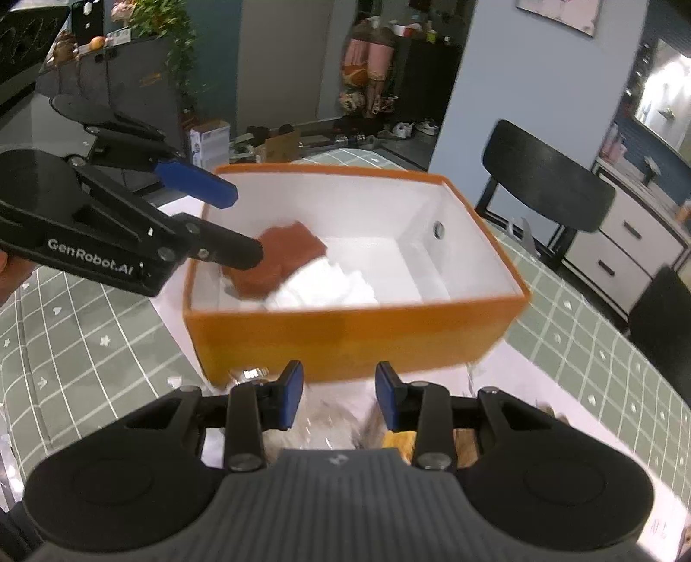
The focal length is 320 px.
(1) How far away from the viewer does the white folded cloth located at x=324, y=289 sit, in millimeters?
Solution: Close to 310 mm.
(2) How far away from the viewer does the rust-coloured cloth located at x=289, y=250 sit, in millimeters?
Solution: Close to 377 mm.
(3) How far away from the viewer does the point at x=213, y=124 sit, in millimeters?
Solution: Close to 1593 mm.
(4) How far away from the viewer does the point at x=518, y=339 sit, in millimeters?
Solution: Close to 384 mm.
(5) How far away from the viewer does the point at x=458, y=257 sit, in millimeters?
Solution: Close to 389 mm.
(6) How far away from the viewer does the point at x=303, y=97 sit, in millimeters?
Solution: Close to 2289 mm.
